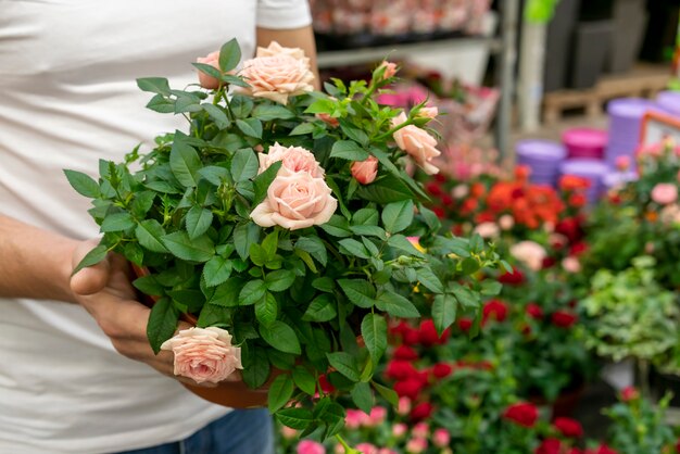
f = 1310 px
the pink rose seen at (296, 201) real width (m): 0.07
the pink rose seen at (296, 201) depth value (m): 1.14
